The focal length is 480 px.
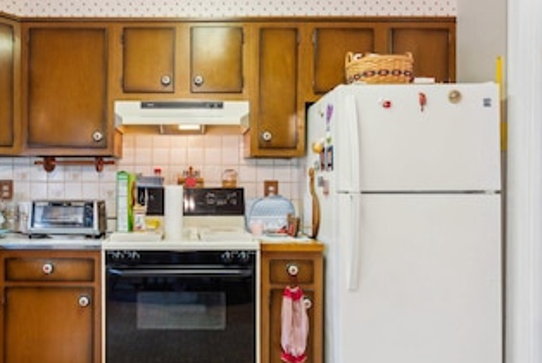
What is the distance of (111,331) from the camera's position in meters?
2.17

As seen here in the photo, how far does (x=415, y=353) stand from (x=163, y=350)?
1136 millimetres

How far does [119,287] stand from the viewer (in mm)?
2165

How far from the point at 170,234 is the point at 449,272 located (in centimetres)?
130

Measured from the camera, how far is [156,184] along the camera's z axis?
2.74 meters

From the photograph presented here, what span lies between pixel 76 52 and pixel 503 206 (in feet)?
7.64

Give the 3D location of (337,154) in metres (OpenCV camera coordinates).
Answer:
(0.28, -0.12, 2.25)

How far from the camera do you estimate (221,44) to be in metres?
2.69

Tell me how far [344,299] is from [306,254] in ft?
0.94

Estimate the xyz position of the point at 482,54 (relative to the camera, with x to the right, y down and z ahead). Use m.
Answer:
(1.04, -0.64, 2.68)

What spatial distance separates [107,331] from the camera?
216 centimetres

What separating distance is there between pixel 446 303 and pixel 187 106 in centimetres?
156

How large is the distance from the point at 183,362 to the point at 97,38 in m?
1.80

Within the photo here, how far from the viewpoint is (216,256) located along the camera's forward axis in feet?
7.37

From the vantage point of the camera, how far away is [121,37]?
259 cm

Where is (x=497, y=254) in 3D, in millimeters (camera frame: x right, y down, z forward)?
(962, 324, 2313)

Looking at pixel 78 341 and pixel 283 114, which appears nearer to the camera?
pixel 78 341

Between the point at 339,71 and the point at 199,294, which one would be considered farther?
the point at 339,71

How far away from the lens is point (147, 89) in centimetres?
262

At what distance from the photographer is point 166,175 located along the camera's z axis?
288 cm
